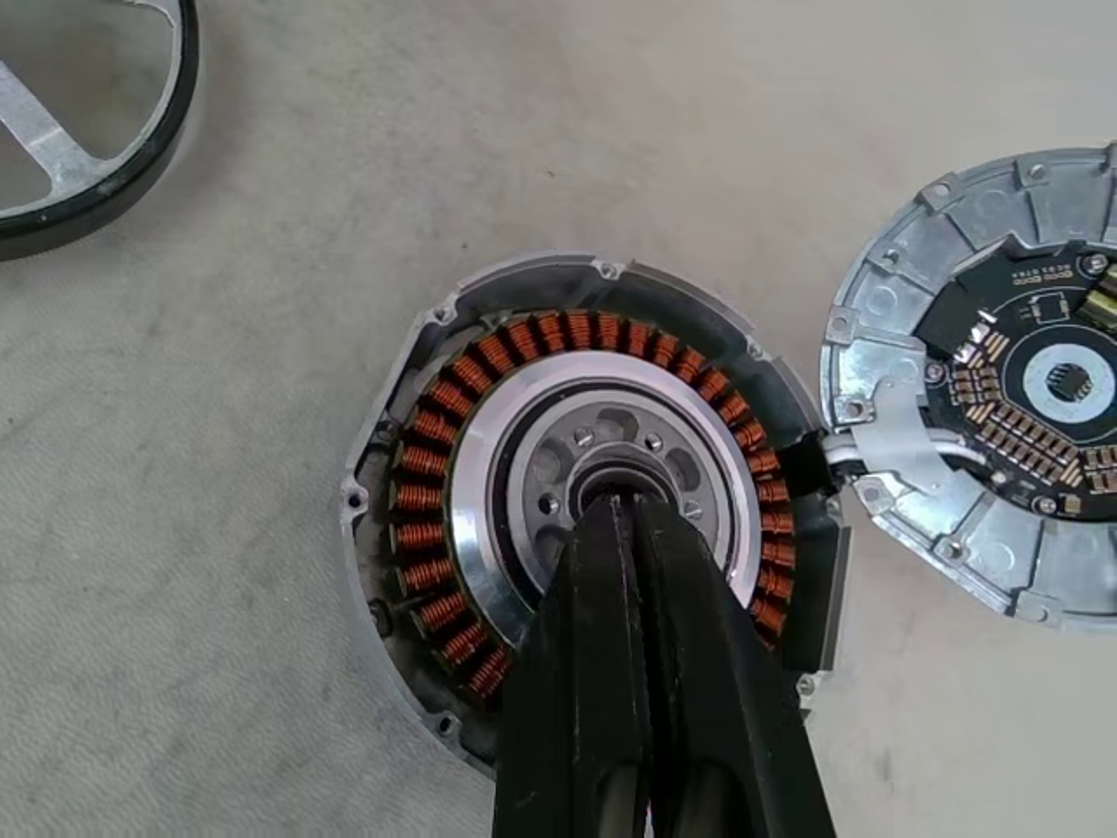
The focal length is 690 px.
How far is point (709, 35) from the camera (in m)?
0.208
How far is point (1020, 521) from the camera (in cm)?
12.4
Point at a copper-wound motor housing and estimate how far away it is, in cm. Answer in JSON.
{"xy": [479, 461], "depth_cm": 11.0}
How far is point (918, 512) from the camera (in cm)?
12.7
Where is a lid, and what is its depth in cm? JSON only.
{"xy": [971, 348], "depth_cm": 13.4}
